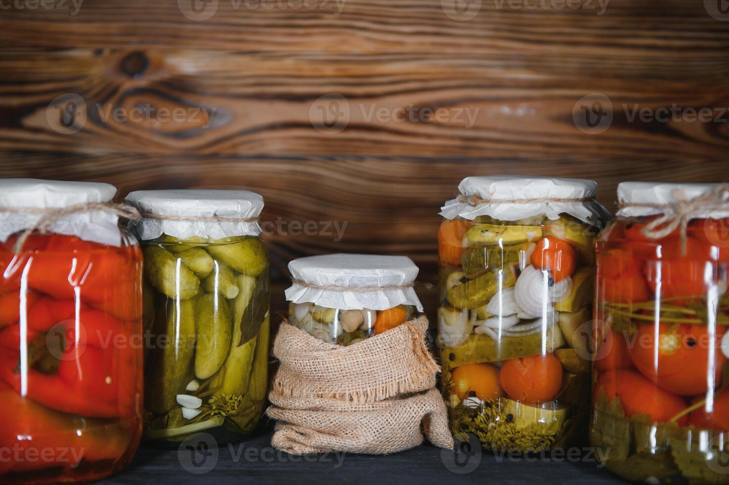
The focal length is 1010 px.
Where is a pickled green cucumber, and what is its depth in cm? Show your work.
Position in the image: (236, 351)
Opposite edges: (233, 395), (246, 275)
Apparent size = sqrt((246 - 233)^2 + (395 - 275)^2) = 121 px
True size: about 8.7 cm
Distance from the camera = focal length * true size / apparent size = 1010 * 8.7 / 121 = 72.6 cm
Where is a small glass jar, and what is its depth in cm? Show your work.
Position in the image: (517, 309)
Opposite edges: (514, 449), (521, 178)
Apparent size = sqrt((521 - 514)^2 + (449 - 178)^2) = 271 px
True size: about 19.2 cm
Distance from the camera = focal length * true size / apparent size = 1010 * 19.2 / 271 = 71.6 cm
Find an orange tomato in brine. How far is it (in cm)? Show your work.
Position in the image: (640, 395)
Opposite edges: (599, 378), (687, 416)
Apparent size = sqrt((687 - 599)^2 + (416 - 378)^2) = 96 px
True size: about 6.4 cm
Distance from the camera = focal length * true size / apparent size = 1010 * 6.4 / 96 = 67.3 cm
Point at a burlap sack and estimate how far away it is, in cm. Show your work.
Position in the image: (357, 393)
Opposite edges: (270, 393), (439, 395)
Apparent size = sqrt((439 - 270)^2 + (395 - 393)^2) = 169 px
True size: about 12.1 cm
Distance from the camera = focal length * true size / apparent size = 1010 * 12.1 / 169 = 72.3 cm
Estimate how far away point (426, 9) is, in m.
0.85
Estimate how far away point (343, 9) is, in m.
0.85
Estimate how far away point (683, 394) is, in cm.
65.3
